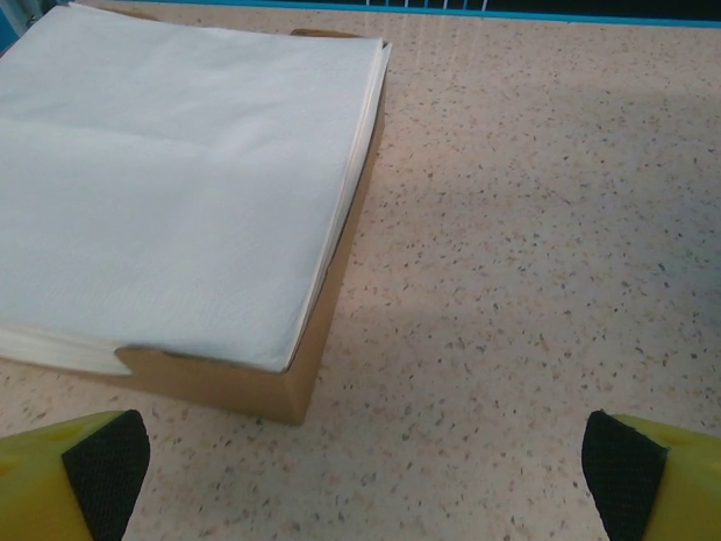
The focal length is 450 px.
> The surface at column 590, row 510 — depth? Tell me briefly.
It's about 176 millimetres away.
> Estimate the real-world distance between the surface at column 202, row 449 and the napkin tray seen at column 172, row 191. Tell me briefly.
The distance is about 108 millimetres.
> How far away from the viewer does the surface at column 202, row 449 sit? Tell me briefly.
Close to 186 millimetres.
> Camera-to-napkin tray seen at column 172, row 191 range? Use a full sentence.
The napkin tray seen at column 172, row 191 sits about 189 millimetres away.
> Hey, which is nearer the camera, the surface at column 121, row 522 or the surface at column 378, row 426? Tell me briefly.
The nearer one is the surface at column 121, row 522.
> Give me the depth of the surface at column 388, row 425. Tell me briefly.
194 millimetres from the camera.
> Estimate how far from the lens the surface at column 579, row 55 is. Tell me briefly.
About 368 millimetres.
